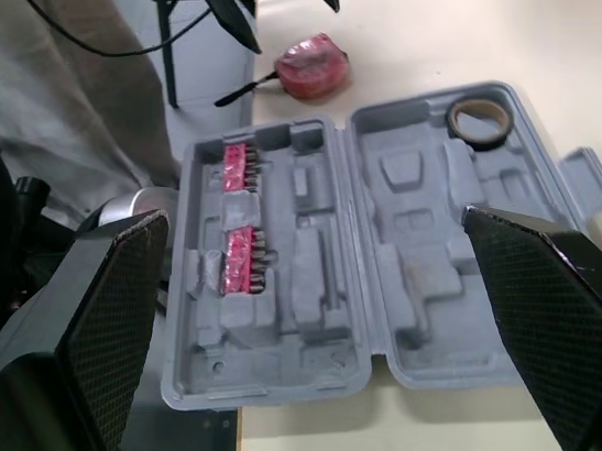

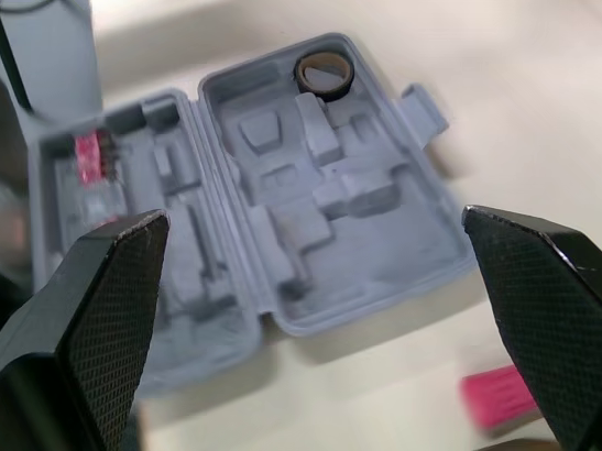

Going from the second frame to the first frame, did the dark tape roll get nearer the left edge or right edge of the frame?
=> right edge
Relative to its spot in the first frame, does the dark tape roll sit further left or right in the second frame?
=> left
